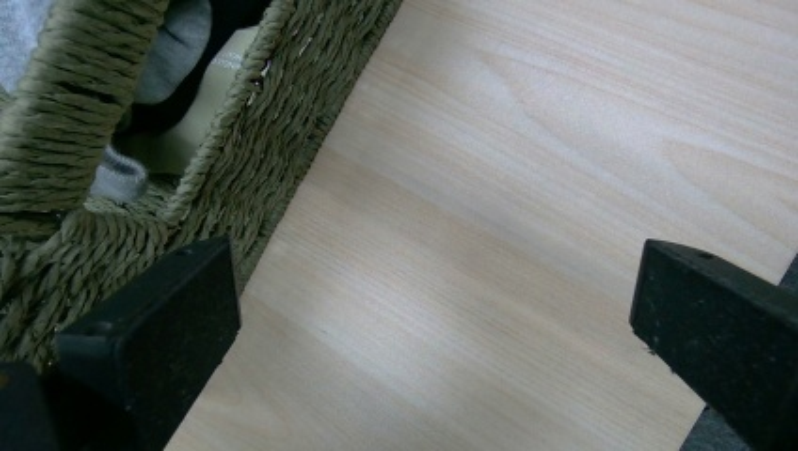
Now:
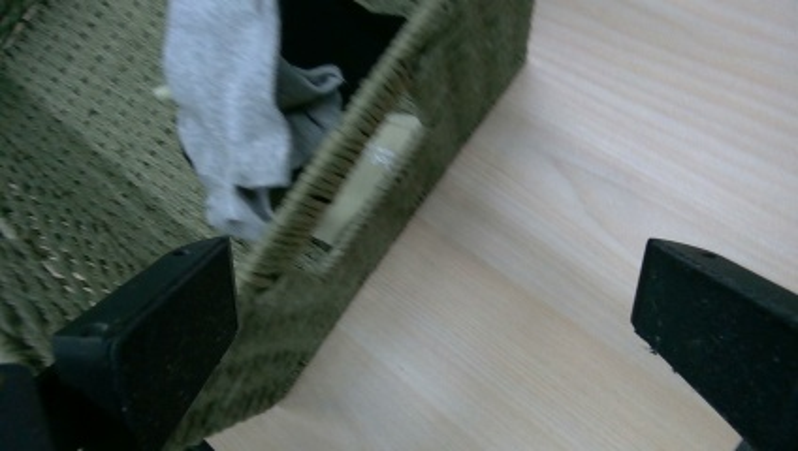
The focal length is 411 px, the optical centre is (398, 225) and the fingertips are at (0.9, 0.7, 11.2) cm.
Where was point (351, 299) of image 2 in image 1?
[258, 257]
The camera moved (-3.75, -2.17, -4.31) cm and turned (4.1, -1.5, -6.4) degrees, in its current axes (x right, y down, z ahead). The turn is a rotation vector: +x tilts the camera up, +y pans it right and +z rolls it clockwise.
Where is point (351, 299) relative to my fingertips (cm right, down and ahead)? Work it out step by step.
Match in image 1: (258, 257)
Lens distortion: small
Without the rotation = (258, 257) rotated by (-4.1, 1.5, 6.4) degrees = (265, 271)
Shift in x = 265 − 351 = -86 px
Pixels from centre = 265 − 398 = -133 px
Depth = (focal length × move right − pixels from centre × move ahead) / shift = (411 × (-3.75) − (-133) × (-4.31)) / (-86) = (-1541.25 − 573.23) / (-86) = -2114.48 / (-86) = 24.6 cm
Right of the camera = (x − centre x) × depth / focal length = (351 − 398) × 24.6 / 411 = -2.8 cm
Down from the camera = (y − centre y) × depth / focal length = (299 − 225) × 24.6 / 411 = 4.4 cm
Offset = (right, down, depth) − fingertips = (-2.8, 4.4, 24.6) − (0.9, 0.7, 11.2) = (-3.7, 3.7, 13.4) cm
Between the fingers? no
